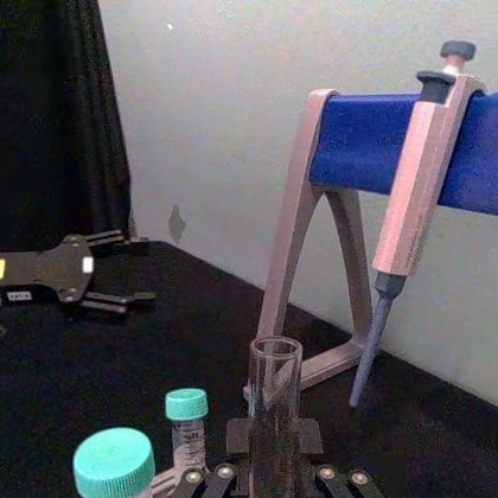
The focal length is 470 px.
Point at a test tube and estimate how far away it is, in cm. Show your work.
Pixel: (266, 366)
Endpoints: (251, 431), (298, 432)
Apparent size = √((298 - 251)² + (432 - 431)²) = 47 px
True size ≈ 1.5 cm
Distance from the camera = focal length × true size / apparent size = 470 × 1.5 / 47 = 15.0 cm
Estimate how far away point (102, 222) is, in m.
1.015
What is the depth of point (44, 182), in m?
0.962
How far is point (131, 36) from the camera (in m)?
0.833
